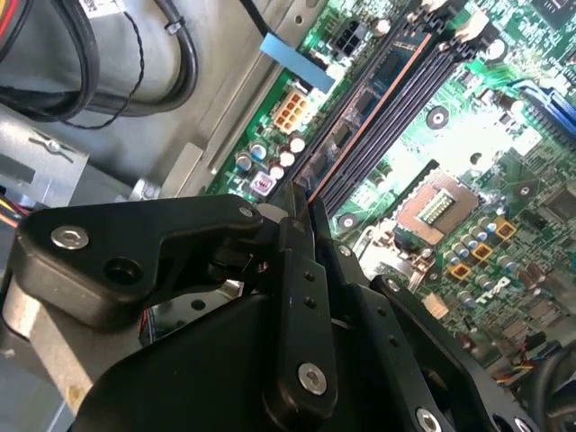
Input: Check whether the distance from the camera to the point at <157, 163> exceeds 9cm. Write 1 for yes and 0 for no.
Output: 1
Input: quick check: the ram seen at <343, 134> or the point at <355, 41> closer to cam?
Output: the point at <355, 41>
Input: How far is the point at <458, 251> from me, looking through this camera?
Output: 22.2cm
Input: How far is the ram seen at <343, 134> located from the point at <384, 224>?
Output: 6.4cm
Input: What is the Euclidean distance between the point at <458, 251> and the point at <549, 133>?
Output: 8.2cm
